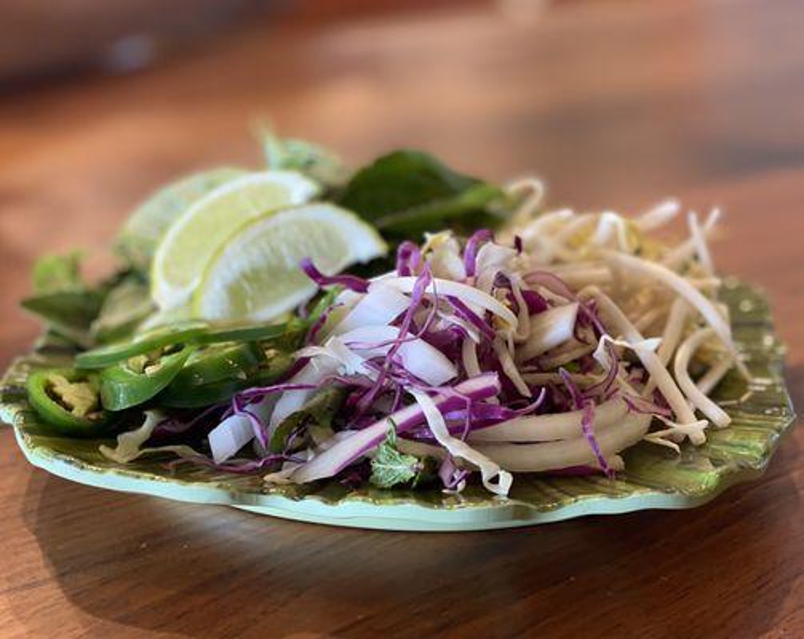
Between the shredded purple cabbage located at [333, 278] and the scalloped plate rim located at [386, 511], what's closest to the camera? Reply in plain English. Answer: Between the shredded purple cabbage located at [333, 278] and the scalloped plate rim located at [386, 511], the one more in the foreground is the scalloped plate rim.
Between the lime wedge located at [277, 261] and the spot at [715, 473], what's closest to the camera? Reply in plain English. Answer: Between the lime wedge located at [277, 261] and the spot at [715, 473], the one more in the foreground is the spot at [715, 473].
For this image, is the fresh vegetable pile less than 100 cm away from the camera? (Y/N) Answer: Y
